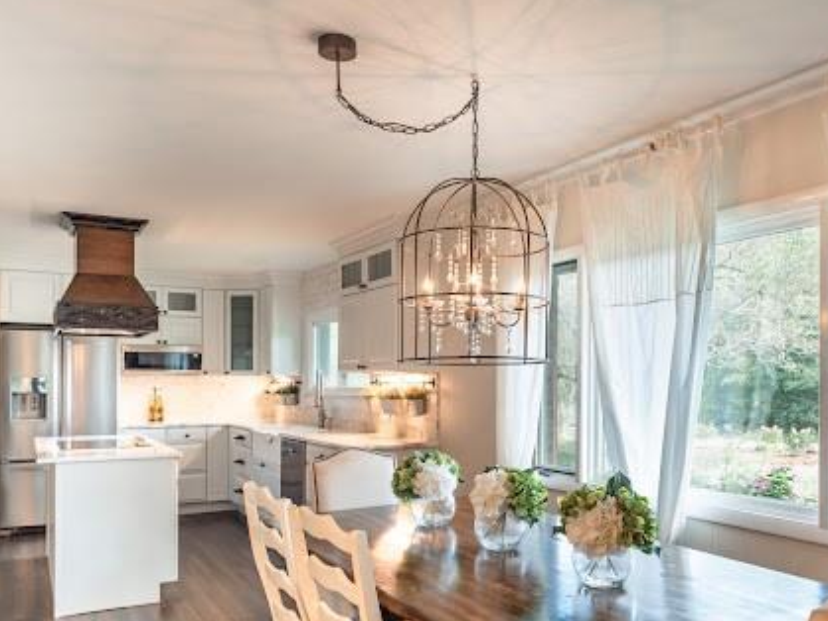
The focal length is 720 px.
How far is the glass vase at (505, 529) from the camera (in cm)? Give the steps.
Endpoints: (473, 525), (529, 525)
True size ≈ 18.6 cm
Size in pixels = 529 − 473 = 56 px
Depth = focal length × true size / size in pixels = 720 × 18.6 / 56 = 239.1 cm
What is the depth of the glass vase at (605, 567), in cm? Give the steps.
Endpoints: (574, 568), (631, 568)
True size ≈ 16.1 cm
Size in pixels = 631 − 574 = 57 px
Depth = focal length × true size / size in pixels = 720 × 16.1 / 57 = 203.4 cm
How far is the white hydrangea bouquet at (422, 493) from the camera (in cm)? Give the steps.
Endpoints: (426, 449), (426, 528)
True size ≈ 29.9 cm
Size in pixels = 528 − 449 = 79 px
Depth = focal length × true size / size in pixels = 720 × 29.9 / 79 = 272.5 cm
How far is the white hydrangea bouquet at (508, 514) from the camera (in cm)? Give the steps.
Endpoints: (508, 467), (508, 552)
True size ≈ 27.5 cm
Size in pixels = 552 − 467 = 85 px
Depth = focal length × true size / size in pixels = 720 × 27.5 / 85 = 232.9 cm
